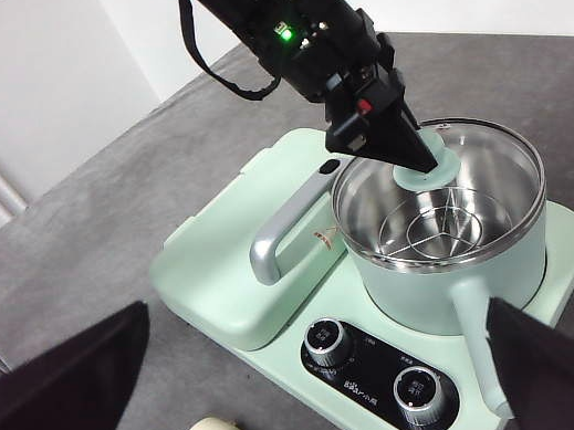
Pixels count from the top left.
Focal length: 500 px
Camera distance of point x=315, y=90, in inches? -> 12.3
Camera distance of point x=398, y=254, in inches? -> 15.0
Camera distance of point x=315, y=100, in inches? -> 12.7
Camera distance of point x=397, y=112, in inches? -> 12.3
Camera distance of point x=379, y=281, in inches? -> 14.4
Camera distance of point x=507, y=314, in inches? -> 4.3
